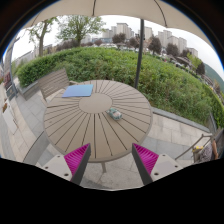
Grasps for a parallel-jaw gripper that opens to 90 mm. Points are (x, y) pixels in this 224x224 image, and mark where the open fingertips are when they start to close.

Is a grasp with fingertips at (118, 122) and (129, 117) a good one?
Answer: No

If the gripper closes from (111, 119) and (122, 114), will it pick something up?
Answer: Yes

